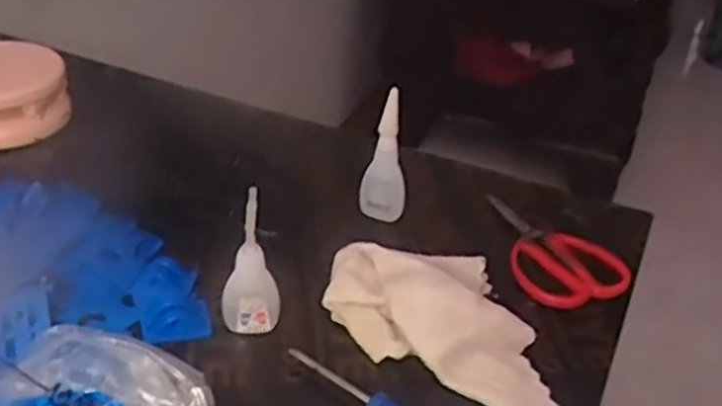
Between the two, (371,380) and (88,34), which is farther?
(88,34)

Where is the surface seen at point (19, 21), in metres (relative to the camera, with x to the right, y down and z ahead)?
(-0.924, -0.491, 2.158)

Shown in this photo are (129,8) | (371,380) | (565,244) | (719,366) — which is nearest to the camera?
(371,380)

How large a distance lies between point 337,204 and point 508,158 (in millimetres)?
1587

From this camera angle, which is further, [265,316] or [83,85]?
[83,85]

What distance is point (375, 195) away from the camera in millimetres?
624

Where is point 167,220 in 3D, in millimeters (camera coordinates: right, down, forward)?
(-148, 14, 603)

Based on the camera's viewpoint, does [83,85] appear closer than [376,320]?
No

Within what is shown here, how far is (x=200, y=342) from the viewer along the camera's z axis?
506 millimetres

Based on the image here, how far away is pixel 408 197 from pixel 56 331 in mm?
304

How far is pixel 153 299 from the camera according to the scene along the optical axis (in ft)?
1.708

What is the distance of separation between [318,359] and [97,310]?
151 millimetres

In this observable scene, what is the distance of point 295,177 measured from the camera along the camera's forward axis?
0.652m

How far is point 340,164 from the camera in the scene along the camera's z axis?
0.671 metres

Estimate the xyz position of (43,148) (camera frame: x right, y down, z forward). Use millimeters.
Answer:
(-269, -46, 669)

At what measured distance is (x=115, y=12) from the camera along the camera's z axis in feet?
6.960

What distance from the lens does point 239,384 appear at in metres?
0.479

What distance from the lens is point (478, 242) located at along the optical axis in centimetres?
62.2

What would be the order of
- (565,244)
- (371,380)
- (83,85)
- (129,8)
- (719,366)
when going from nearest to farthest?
(371,380) < (565,244) < (83,85) < (719,366) < (129,8)

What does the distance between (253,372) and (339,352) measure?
5.8 centimetres

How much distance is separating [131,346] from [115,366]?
0.015m

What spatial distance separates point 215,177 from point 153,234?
67mm

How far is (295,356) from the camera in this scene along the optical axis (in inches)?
19.40
